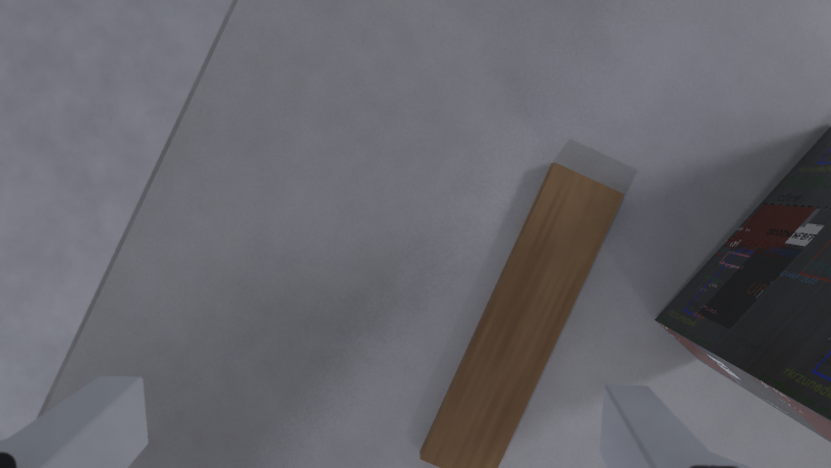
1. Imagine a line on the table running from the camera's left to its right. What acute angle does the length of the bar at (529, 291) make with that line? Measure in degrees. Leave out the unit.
66
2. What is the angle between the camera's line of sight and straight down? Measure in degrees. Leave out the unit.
5
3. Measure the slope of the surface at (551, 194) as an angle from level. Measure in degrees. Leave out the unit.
0
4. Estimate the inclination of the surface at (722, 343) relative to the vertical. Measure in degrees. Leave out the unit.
0
